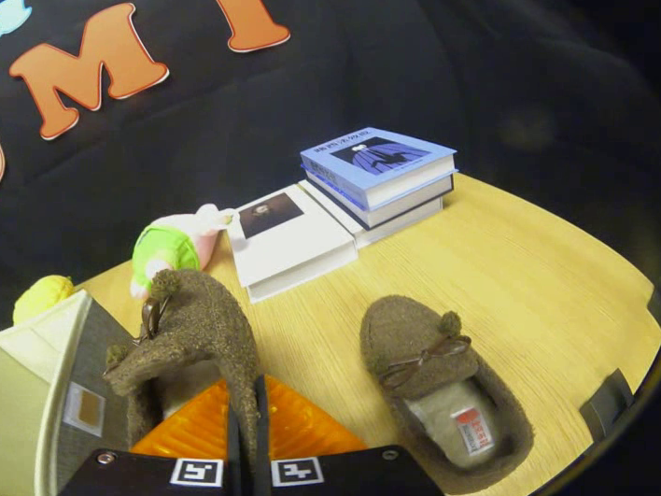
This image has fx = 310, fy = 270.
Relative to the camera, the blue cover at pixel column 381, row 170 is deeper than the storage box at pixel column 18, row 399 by 246 mm.
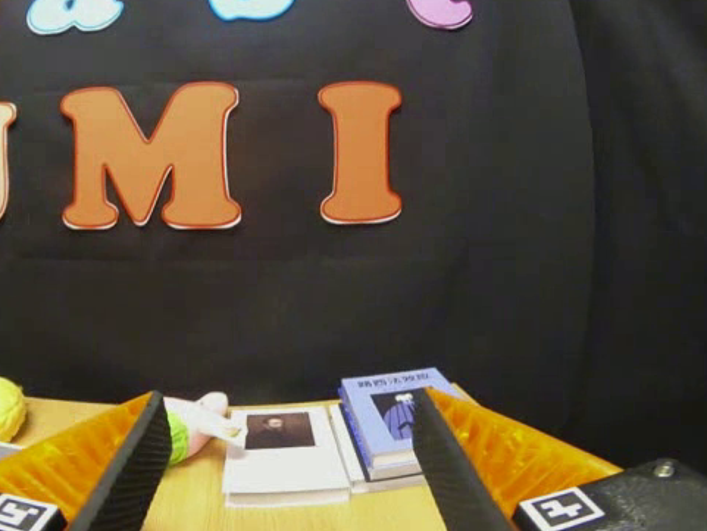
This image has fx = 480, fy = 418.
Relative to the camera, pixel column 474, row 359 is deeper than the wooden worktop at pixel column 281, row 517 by 493 mm.
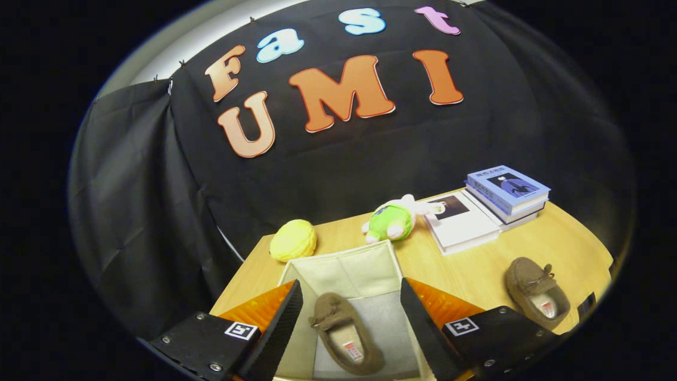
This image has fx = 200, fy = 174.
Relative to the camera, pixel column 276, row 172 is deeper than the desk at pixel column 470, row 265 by 502 mm.
